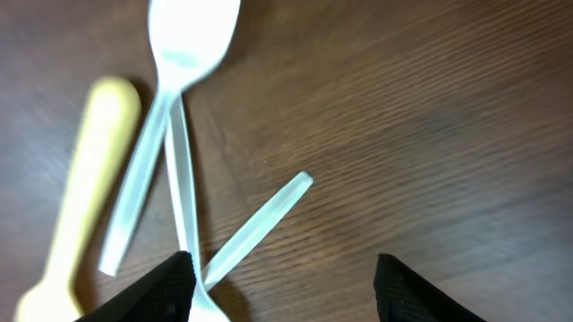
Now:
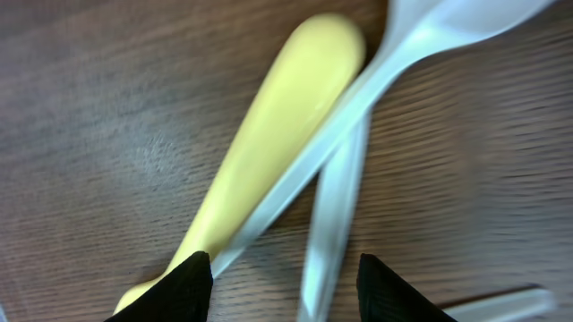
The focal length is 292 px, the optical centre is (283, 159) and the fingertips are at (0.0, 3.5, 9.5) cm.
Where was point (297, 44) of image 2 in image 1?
[95, 97]
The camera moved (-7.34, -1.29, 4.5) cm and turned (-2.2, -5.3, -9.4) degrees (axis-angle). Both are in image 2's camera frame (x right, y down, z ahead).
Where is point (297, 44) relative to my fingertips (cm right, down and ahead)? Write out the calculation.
In image 1: (95, 97)
Lens distortion: small
Corrected for the turn = (95, 97) rotated by (2.2, 5.3, 9.4) degrees = (142, 62)
Disparity in x = 142 - 297 = -155 px
Pixels from centre = 142 - 283 = -141 px
Depth = (focal length * move right - pixels from centre * move ahead) / disparity = (292 * (-7.34) - (-141) * 4.5) / (-155) = (-2143.28 - (-634.5)) / (-155) = -1508.78 / (-155) = 9.7 cm
Right of the camera = (x - centre x) * depth / focal length = (297 - 283) * 9.7 / 292 = 0.5 cm
Down from the camera = (y - centre y) * depth / focal length = (44 - 159) * 9.7 / 292 = -3.8 cm
Offset = (right, down, depth) - fingertips = (0.5, -3.8, 9.7) - (0.0, 3.5, 9.5) = (0.5, -7.3, 0.2) cm
Between the fingers? no
